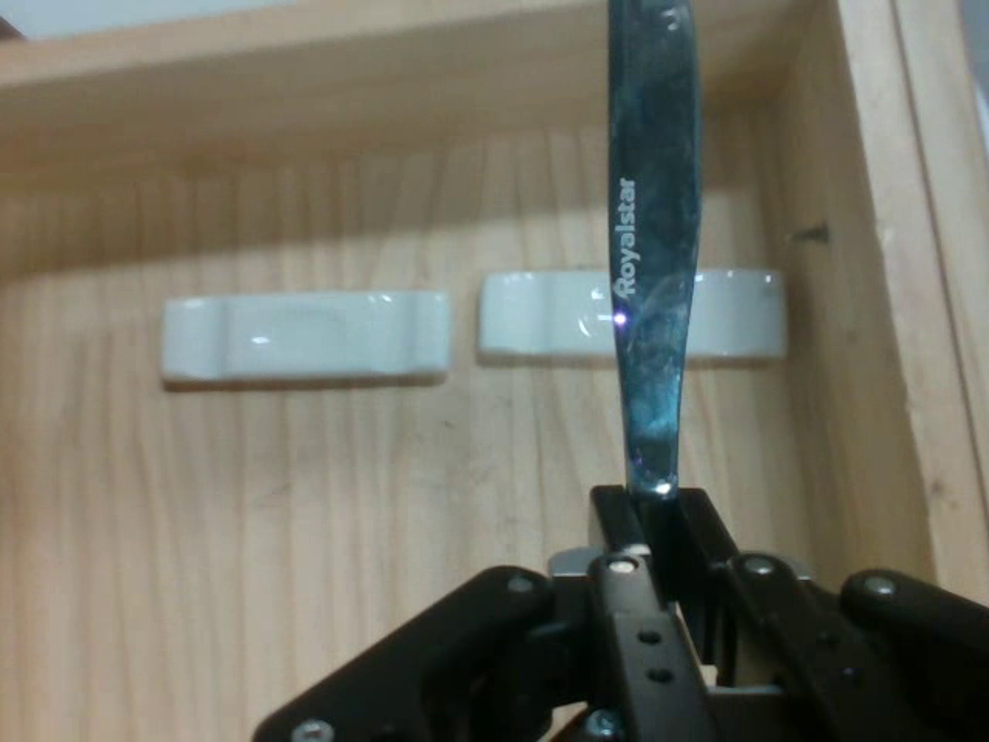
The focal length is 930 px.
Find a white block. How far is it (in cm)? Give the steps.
Position in the image: (334, 333)
Endpoints: (164, 341), (450, 331)
Size in pixels = sqrt((450 - 164)^2 + (341 - 331)^2) = 286 px
True size: about 11.4 cm
Distance = focal length * true size / size in pixels = 930 * 11.4 / 286 = 37.1 cm
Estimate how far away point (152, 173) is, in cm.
38.4
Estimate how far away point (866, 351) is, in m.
0.280
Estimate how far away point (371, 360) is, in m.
0.361
